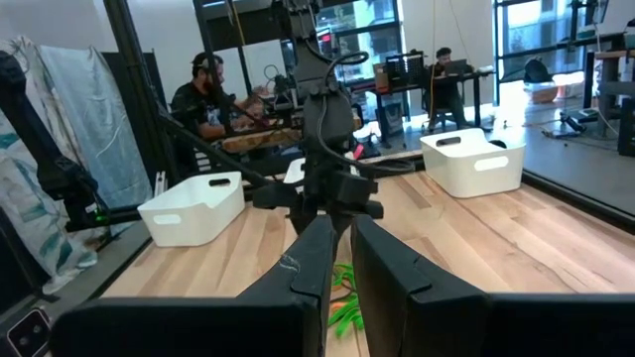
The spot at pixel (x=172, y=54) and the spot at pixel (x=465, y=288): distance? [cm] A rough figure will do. 397 centimetres
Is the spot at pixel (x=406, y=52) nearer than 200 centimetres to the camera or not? no
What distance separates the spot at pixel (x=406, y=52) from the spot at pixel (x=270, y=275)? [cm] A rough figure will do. 417 centimetres
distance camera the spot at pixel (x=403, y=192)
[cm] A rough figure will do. 66 centimetres
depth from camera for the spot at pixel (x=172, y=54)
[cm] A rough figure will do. 344 centimetres
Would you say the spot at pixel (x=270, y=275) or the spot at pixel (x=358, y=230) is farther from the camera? the spot at pixel (x=358, y=230)
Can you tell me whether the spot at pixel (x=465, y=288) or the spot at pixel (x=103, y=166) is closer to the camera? the spot at pixel (x=465, y=288)
